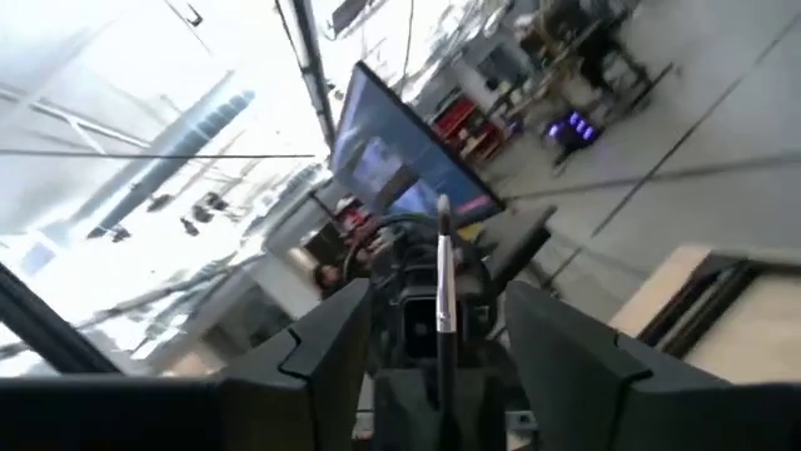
Is the gripper's aim off the silver ferrule at 446,281 by no more than 40 mm? Yes or no?
Answer:
Yes.
